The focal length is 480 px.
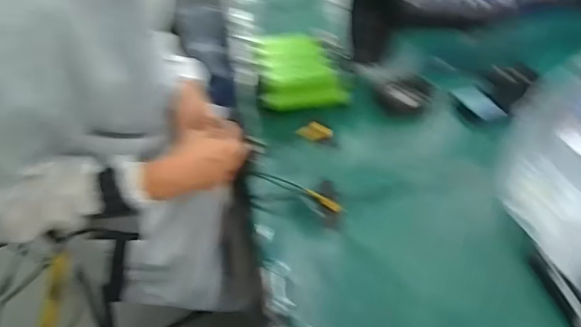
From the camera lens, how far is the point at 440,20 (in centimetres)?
82.8

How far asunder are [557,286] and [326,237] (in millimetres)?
276

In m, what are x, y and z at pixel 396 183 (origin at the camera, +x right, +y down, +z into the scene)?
(0.150, 0.028, 0.682)

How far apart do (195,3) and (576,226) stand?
938mm

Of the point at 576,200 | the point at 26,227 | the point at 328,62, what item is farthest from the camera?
the point at 328,62

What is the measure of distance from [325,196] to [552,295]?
0.963ft

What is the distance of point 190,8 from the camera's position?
1.152 m

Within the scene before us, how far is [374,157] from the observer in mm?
717

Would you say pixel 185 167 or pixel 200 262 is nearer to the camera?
pixel 185 167

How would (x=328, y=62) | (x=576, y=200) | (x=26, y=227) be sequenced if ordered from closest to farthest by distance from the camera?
(x=26, y=227), (x=576, y=200), (x=328, y=62)

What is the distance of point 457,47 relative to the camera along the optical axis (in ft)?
2.761

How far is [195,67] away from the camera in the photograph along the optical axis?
2.769 ft

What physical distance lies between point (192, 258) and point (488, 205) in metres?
0.485

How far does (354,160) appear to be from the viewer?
715 millimetres

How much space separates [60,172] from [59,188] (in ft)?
0.066

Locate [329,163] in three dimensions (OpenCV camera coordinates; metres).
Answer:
(0.058, 0.000, 0.709)

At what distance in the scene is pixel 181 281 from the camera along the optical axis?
83.0 cm

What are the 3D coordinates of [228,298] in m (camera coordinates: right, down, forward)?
(-0.108, 0.234, 0.836)

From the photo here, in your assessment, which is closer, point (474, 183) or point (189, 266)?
point (474, 183)

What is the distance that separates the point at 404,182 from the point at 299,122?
0.189 meters

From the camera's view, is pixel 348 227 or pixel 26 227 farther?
pixel 348 227

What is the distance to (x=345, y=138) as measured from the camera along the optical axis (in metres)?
0.741

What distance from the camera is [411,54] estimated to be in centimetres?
84.6
